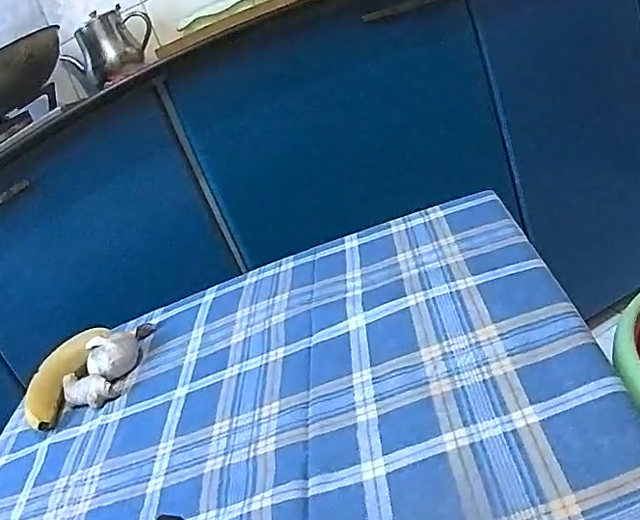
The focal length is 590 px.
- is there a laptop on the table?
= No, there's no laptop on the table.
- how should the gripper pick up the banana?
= Gently, around the middle, without squeezing hard.
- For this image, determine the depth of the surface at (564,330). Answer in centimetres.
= 34.3
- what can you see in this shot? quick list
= A banana, garlic, a knobbly pale piece next to it, a plaid tablecloth, a metal kettle, a pan, blue cabinets and part of a green rounded object at the edge.
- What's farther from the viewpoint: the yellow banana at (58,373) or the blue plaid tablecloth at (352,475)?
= yellow banana
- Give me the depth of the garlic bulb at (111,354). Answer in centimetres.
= 52.6
